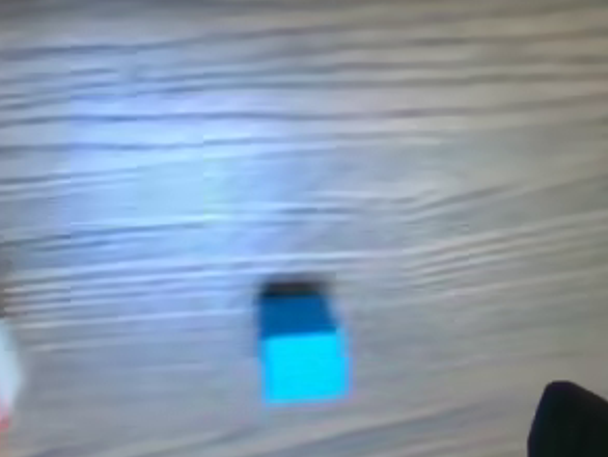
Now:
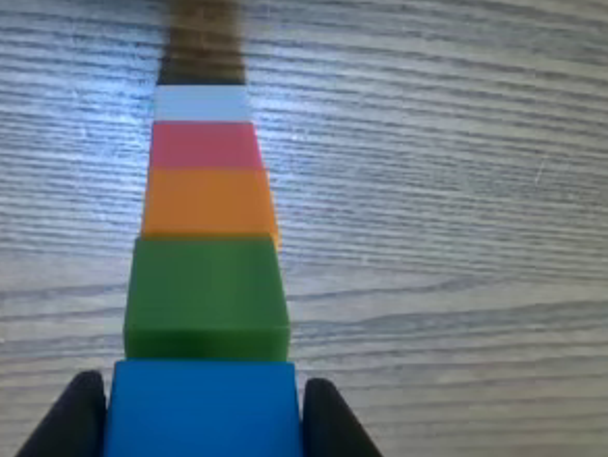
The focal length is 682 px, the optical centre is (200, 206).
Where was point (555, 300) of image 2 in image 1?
[333, 434]
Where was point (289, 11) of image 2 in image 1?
[15, 260]
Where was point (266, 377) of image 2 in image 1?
moved
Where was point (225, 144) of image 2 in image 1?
out of view
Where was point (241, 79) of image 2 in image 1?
out of view
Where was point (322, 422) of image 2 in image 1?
on the gripper
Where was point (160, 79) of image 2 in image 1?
out of view
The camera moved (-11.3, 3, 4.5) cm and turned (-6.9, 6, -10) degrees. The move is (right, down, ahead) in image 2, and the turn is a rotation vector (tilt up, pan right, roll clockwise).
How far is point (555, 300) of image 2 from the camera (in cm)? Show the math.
Match in image 1: (333, 434)
Lens distortion: small
Corrected for the turn = (333, 434) rotated by (6.9, -6, 10) degrees = (225, 356)
Parallax in x = 225 - 555 = -330 px
Pixels from centre = 225 - 200 = 25 px
Depth = (focal length * move right - pixels from centre * move ahead) / parallax = (682 * (-11.3) - 25 * 4.5) / (-330) = (-7706.6 - 112.5) / (-330) = -7819.1 / (-330) = 23.7 cm
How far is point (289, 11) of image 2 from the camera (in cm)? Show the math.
Match in image 1: (15, 260)
Lens distortion: small
Corrected for the turn = (15, 260) rotated by (6.9, -6, 10) degrees = (-64, 138)
Parallax in x = -64 - 289 = -353 px
Pixels from centre = -64 - 200 = -264 px
Depth = (focal length * move right - pixels from centre * move ahead) / parallax = (682 * (-11.3) - (-264) * 4.5) / (-353) = (-7706.6 - (-1188)) / (-353) = -6518.6 / (-353) = 18.5 cm
